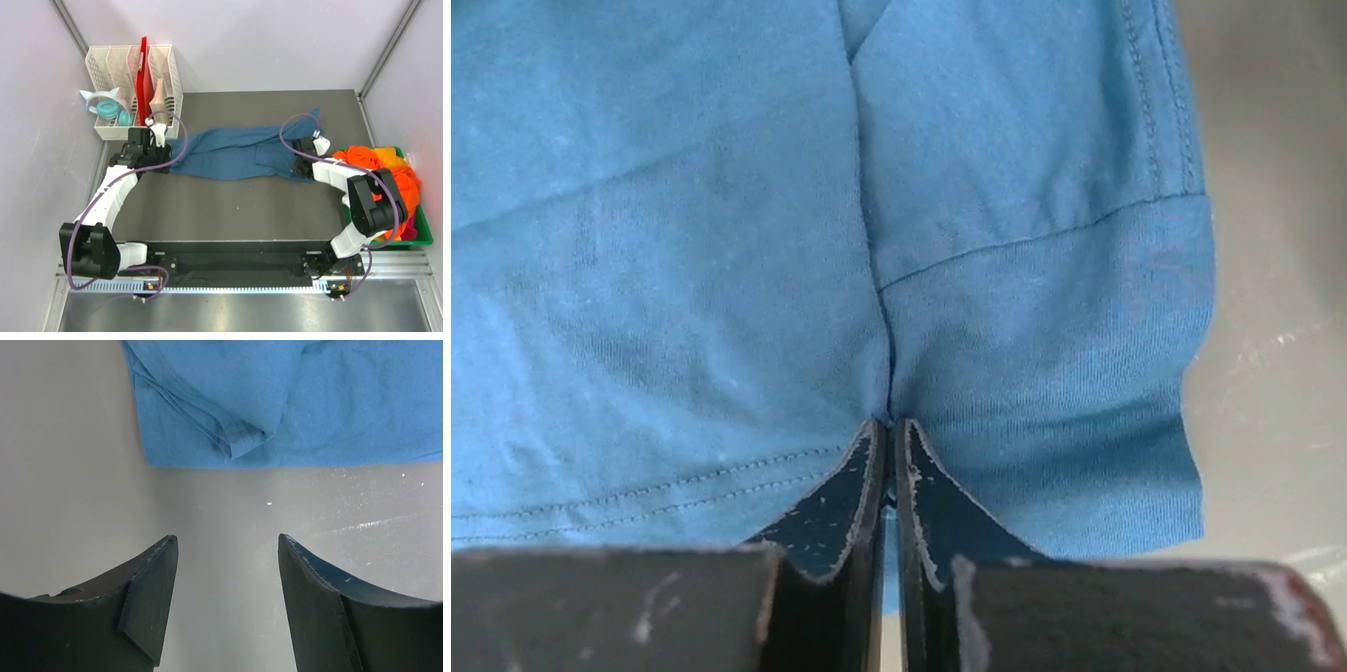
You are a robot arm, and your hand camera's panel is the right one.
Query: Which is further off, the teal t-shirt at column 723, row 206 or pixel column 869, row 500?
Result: The teal t-shirt at column 723, row 206 sits farther back.
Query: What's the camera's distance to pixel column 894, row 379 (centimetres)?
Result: Around 14.8 centimetres.
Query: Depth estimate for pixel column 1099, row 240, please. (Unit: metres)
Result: Roughly 0.134 metres.
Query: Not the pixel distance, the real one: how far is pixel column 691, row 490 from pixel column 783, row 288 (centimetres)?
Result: approx 6.1 centimetres
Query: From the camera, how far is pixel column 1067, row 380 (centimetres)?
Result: Somewhere near 13.9 centimetres.
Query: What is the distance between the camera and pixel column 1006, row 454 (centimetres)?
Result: I'd say 14.6 centimetres.
